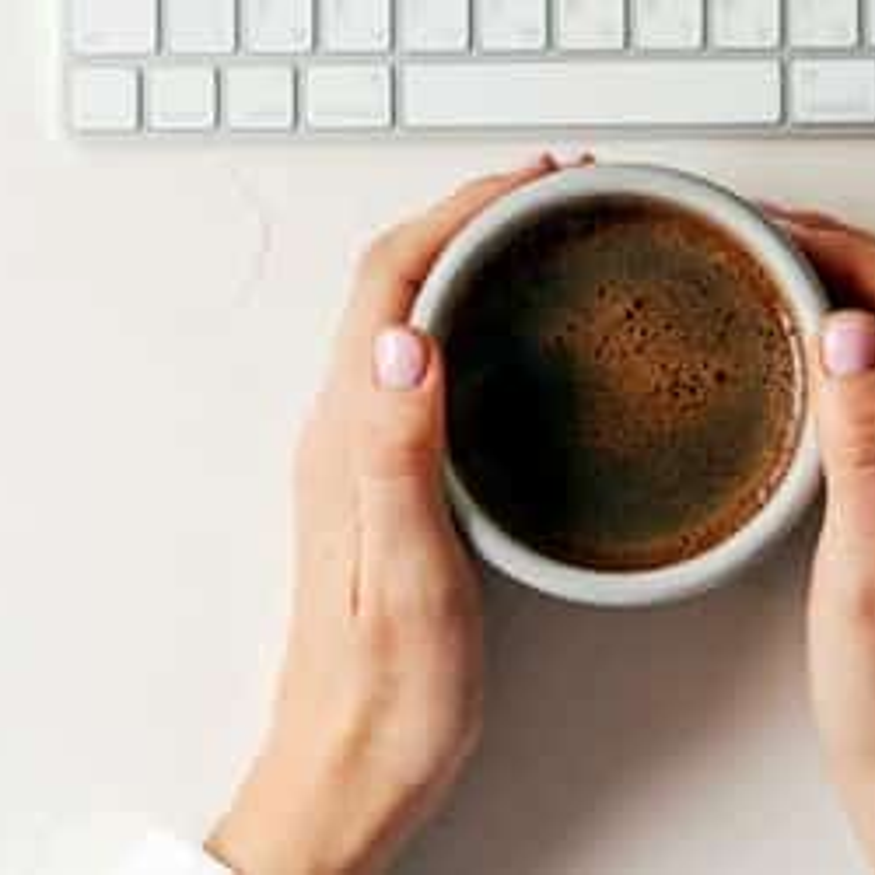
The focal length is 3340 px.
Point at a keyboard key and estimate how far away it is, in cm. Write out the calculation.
Location: (593, 92)
Edges: (404, 96), (778, 92)
Size in pixels = √((778 − 404)² + (96 − 92)²) = 374 px
Physical size ≈ 9.1 cm
Distance from the camera = focal length × physical size ÷ size in pixels = 3340 × 9.1 ÷ 374 = 81.3 cm
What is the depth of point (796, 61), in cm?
81.1
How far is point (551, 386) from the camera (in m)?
0.755
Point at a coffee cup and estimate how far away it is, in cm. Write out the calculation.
Location: (624, 383)
Edges: (600, 166), (652, 603)
Size in pixels = √((652 − 600)² + (603 − 166)²) = 440 px
Physical size ≈ 10.0 cm
Distance from the camera = focal length × physical size ÷ size in pixels = 3340 × 10.0 ÷ 440 = 75.9 cm
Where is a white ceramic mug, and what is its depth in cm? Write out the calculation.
Location: (803, 365)
Edges: (610, 166), (666, 600)
Size in pixels = √((666 − 610)² + (600 − 166)²) = 438 px
Physical size ≈ 9.7 cm
Distance from the camera = focal length × physical size ÷ size in pixels = 3340 × 9.7 ÷ 438 = 74.0 cm
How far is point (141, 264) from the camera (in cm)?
82.1
